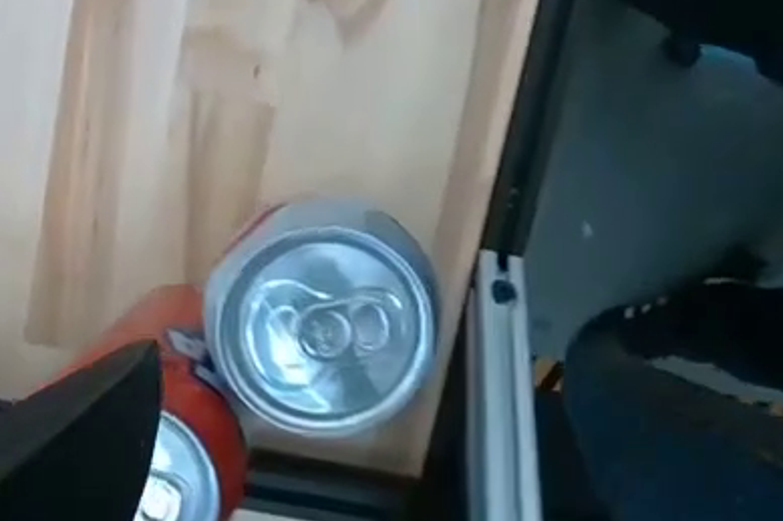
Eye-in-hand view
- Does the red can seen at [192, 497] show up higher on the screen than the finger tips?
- No.
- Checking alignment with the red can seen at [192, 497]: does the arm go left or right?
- Left, as far as I can tell.
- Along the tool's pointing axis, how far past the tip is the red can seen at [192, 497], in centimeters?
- Roughly 4.1 cm.
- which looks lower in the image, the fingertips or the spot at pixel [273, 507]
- In the image, the spot at pixel [273, 507] appears lower than the fingertips.
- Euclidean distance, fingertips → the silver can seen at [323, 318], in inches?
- Distance is 2.1 in.
